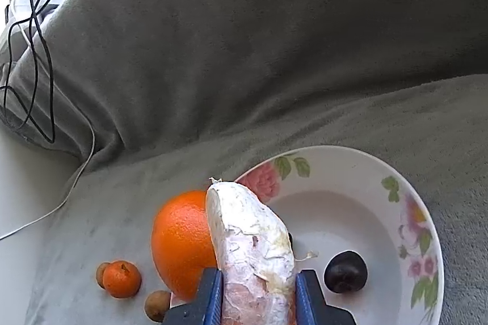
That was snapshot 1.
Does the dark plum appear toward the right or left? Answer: right
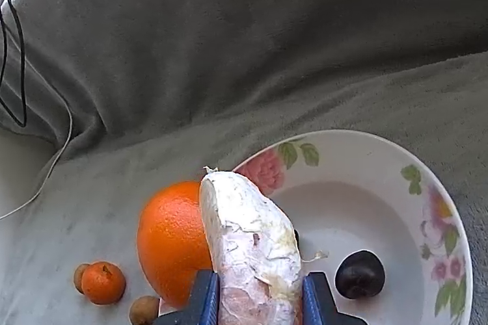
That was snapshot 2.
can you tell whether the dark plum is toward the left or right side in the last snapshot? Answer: right
